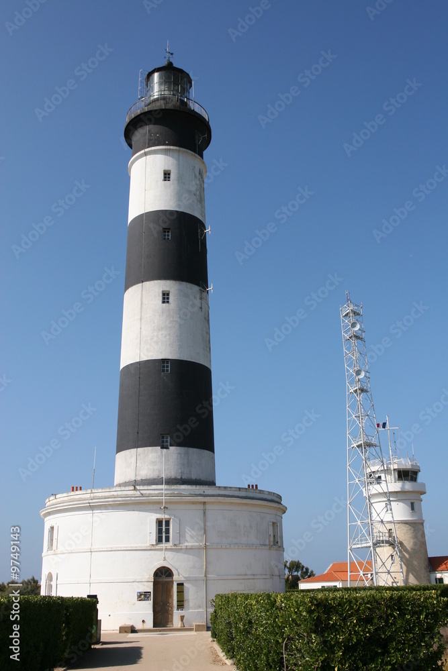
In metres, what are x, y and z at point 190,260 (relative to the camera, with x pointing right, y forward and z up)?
(-1.51, 26.00, 3.37)

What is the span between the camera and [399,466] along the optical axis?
144 ft

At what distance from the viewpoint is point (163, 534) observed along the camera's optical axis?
21219 millimetres

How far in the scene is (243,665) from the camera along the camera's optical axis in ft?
38.8

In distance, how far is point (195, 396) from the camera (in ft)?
79.1

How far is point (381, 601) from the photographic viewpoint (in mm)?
9836

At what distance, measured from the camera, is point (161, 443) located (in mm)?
23031

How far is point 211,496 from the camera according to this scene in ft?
71.8

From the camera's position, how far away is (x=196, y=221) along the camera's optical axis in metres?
26.9

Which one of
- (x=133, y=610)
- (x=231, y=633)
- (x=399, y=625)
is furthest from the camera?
(x=133, y=610)

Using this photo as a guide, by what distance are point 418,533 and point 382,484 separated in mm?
4182

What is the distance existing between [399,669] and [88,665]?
757 cm

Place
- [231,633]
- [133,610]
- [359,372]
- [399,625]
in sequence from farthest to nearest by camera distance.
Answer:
[359,372], [133,610], [231,633], [399,625]

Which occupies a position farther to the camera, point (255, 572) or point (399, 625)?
point (255, 572)

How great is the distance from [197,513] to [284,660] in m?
11.8

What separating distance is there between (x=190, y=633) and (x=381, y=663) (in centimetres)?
1184

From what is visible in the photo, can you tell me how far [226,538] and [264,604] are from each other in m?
10.8

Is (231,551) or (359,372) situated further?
(359,372)

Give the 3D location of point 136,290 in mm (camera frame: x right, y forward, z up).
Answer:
(-3900, 25594, 2009)

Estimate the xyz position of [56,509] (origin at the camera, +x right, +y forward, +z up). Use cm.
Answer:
(-671, 2317, -699)

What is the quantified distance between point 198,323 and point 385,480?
22.6 metres

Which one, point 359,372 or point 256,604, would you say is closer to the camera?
point 256,604

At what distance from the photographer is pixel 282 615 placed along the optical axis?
1019 centimetres
